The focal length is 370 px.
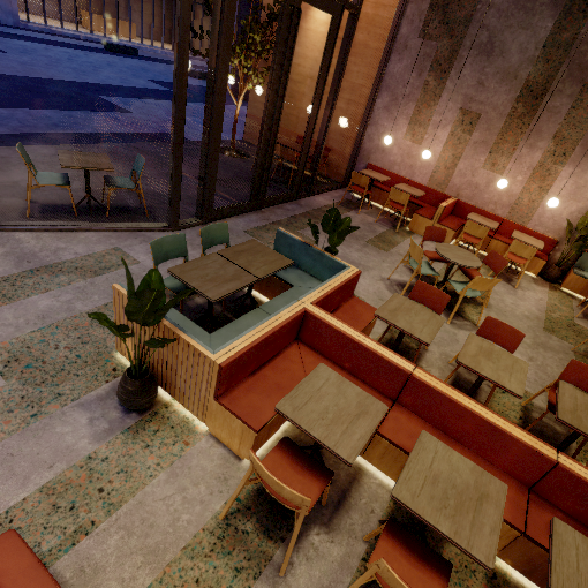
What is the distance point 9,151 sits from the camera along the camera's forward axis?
6.94m

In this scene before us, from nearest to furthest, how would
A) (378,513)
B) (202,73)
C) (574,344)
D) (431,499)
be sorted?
(431,499), (378,513), (574,344), (202,73)

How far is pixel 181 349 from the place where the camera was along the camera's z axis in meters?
2.94

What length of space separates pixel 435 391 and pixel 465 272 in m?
3.72

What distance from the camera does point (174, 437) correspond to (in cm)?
302

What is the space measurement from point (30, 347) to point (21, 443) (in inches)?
40.5

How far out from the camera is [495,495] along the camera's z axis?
234 centimetres

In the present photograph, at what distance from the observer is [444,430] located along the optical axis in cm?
311

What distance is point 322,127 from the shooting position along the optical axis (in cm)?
813

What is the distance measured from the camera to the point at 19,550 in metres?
1.75

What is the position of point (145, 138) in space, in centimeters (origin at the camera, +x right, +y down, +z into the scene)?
(-422, -443, 1089)

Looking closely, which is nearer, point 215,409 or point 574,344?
point 215,409

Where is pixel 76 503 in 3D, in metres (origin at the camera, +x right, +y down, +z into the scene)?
(-1.45, 1.41, 2.48)

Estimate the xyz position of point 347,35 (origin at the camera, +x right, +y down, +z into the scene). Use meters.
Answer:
(1.05, -4.95, 7.22)

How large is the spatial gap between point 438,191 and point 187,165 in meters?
6.02

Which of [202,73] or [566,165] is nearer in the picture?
[566,165]

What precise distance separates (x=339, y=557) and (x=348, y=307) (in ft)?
8.42

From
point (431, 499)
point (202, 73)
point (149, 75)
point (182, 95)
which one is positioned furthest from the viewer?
point (202, 73)

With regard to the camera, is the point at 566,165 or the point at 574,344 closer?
the point at 574,344

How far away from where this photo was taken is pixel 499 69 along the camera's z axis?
767 centimetres

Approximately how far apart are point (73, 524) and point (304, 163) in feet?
24.0

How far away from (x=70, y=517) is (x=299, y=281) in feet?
10.3

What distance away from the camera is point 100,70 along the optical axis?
17.9m
